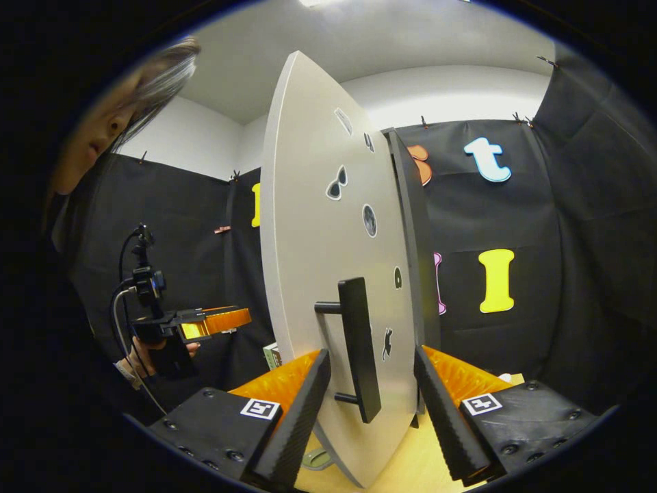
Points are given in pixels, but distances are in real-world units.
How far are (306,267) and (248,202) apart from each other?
4.566ft

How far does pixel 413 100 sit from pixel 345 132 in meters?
1.298

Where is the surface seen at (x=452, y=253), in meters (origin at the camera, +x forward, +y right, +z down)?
(0.831, 0.525, 0.033)

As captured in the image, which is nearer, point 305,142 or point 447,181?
point 305,142

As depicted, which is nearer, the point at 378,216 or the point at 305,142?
the point at 305,142

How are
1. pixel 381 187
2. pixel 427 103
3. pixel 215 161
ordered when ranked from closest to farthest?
pixel 381 187 → pixel 427 103 → pixel 215 161

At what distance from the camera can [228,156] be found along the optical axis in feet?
6.332

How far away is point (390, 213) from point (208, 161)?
2.086 meters

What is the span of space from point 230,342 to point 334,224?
5.044 ft

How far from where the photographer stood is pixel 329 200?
0.624 ft

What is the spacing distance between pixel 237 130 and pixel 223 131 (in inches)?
7.90

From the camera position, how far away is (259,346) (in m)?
1.242

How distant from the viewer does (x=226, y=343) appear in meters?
1.285

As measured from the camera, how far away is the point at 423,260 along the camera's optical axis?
45.6 centimetres

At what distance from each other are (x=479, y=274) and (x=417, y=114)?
1.085m

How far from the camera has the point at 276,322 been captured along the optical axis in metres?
0.124

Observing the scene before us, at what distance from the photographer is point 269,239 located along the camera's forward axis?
12.9 centimetres

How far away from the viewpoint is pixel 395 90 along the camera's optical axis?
113.4 cm

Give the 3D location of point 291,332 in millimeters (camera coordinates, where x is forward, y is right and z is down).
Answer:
(122, -24, 58)

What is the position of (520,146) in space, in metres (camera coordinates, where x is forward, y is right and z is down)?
(0.687, 0.943, -0.608)

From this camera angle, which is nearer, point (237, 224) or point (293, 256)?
point (293, 256)

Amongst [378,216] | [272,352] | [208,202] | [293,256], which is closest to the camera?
[293,256]

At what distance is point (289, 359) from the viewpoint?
0.119m
